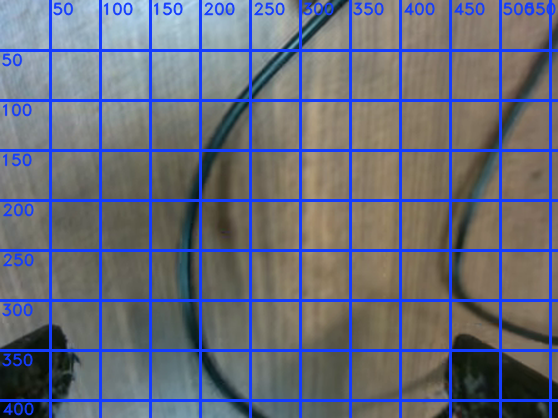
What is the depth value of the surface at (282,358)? 14.1 centimetres
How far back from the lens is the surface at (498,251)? 15.3 centimetres
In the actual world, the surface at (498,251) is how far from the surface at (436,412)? 7.1 centimetres
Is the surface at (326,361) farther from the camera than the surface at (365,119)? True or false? True
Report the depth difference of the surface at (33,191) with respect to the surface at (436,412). -6.0 centimetres
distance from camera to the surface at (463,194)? 14.2 centimetres
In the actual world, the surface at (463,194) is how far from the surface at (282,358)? 8.5 centimetres
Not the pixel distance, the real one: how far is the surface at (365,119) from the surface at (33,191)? 9.8 centimetres
